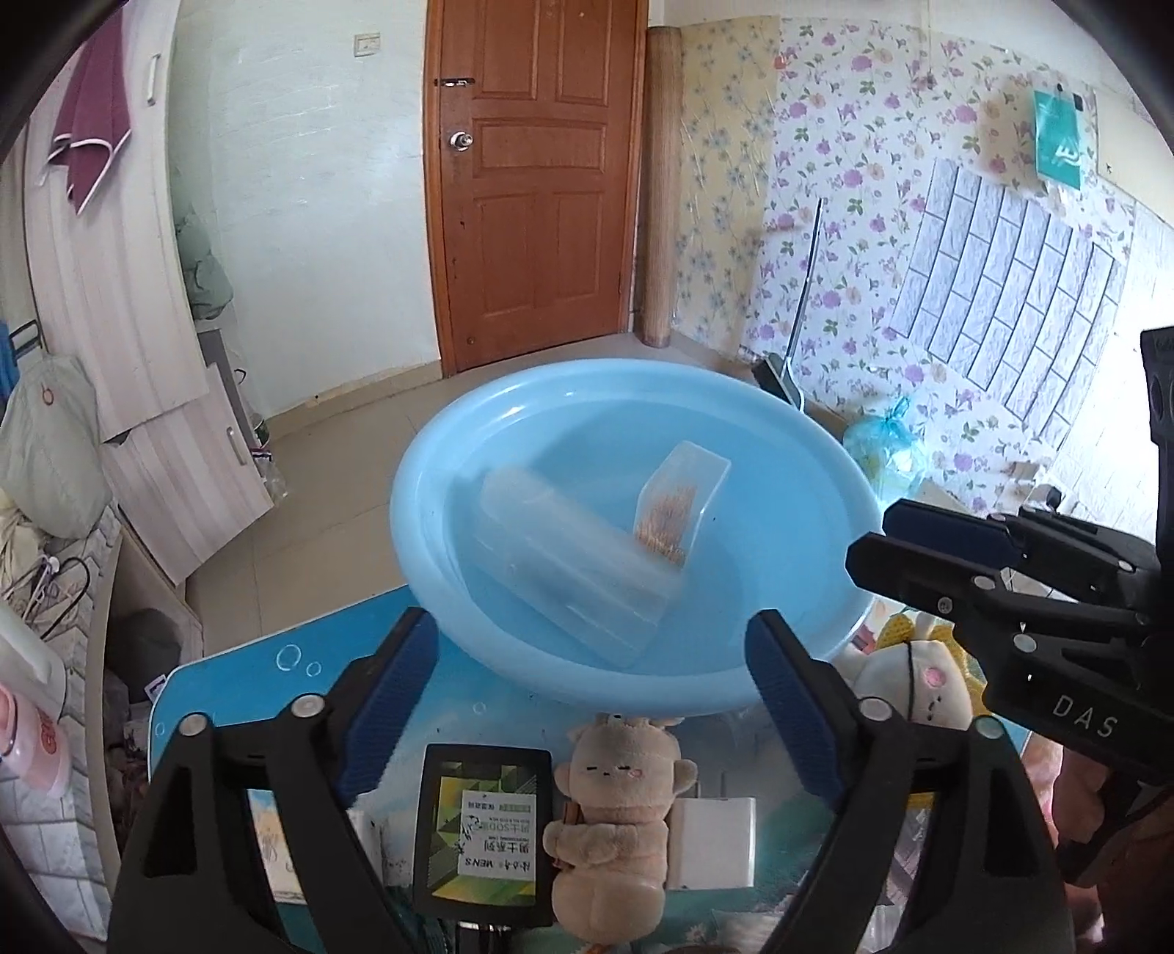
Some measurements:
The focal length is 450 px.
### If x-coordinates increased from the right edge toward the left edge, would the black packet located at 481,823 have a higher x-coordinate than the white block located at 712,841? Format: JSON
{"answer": "yes"}

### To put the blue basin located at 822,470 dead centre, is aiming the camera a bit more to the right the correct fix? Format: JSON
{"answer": "yes"}

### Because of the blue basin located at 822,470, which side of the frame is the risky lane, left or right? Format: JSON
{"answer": "right"}

